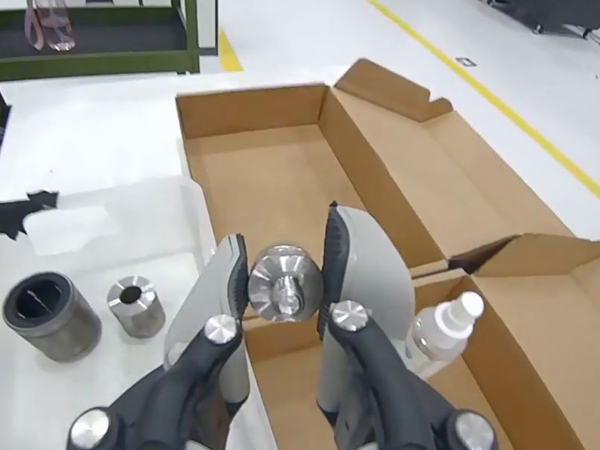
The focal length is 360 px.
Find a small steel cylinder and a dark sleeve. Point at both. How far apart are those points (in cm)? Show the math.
Small steel cylinder: pixel (136, 308), depth ≈ 29.4 cm
Dark sleeve: pixel (51, 315), depth ≈ 26.1 cm
Difference across the image ≈ 4.9 cm
Depth difference = 29.4 - 26.1 = 3.3 cm
Straight-line distance = √(difference across the image² + depth difference²) = √(4.9² + 3.3²) = 5.9 cm
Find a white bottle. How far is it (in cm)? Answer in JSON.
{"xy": [440, 329], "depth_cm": 23.5}
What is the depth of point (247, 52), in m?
1.98
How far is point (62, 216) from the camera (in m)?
0.30
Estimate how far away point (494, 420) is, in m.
0.31
